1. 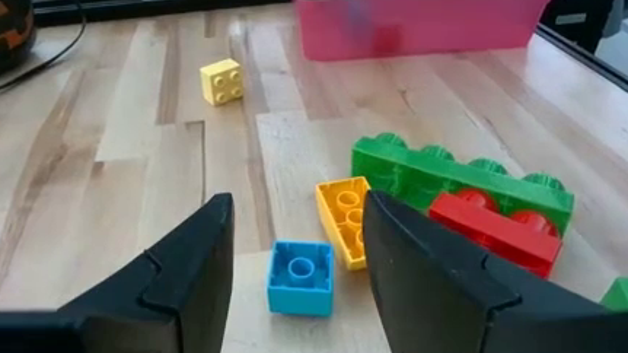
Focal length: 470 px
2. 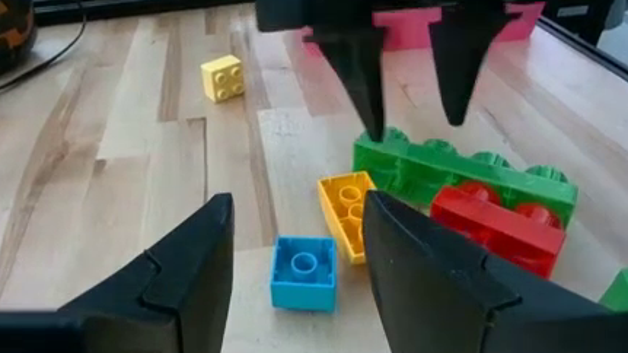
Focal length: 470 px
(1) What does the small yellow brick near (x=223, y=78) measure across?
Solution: About 3.7 cm
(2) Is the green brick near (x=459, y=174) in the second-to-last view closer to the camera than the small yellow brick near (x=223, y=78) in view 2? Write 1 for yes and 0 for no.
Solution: 1
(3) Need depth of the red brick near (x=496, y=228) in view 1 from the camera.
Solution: About 24.0 cm
